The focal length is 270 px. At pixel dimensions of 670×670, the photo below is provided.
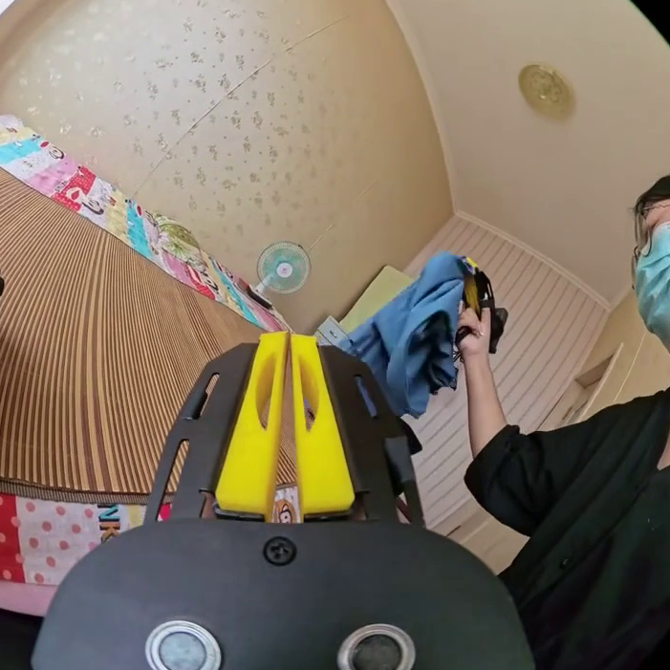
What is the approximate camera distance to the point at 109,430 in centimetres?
25.9

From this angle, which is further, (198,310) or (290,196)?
(290,196)

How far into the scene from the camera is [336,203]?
2214mm

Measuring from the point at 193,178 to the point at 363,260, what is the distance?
1.879 metres

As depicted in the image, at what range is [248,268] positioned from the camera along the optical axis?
6.730 feet

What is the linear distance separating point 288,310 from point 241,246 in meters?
0.843

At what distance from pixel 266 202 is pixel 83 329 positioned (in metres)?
1.789

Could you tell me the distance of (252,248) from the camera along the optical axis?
1.979 metres

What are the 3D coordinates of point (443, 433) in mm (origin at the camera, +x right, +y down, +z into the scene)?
(1203, 1041, 2708)

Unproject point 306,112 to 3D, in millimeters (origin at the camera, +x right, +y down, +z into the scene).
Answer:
(-143, -1616, 1564)

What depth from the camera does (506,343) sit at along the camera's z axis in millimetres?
2624

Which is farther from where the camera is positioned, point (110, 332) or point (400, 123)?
point (400, 123)

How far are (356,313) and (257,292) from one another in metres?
1.363

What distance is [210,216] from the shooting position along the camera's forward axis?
1628mm

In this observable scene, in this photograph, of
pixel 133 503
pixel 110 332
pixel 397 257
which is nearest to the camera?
pixel 133 503

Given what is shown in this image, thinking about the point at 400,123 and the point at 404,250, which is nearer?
the point at 400,123

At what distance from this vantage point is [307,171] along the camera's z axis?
1.873 metres

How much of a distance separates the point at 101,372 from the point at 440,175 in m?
3.525

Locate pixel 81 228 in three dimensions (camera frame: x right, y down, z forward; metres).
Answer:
(-0.765, -0.342, 0.551)

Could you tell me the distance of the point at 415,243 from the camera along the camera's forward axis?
3.218 meters

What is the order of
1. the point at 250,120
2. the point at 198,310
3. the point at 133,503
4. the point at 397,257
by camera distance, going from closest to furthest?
1. the point at 133,503
2. the point at 198,310
3. the point at 250,120
4. the point at 397,257

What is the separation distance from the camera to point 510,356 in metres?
2.575

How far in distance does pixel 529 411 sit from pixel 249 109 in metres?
3.527
